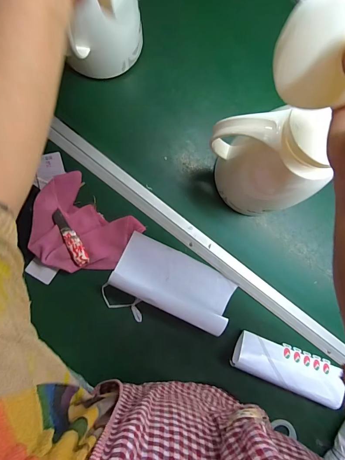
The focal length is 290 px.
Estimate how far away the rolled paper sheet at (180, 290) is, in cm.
55.0
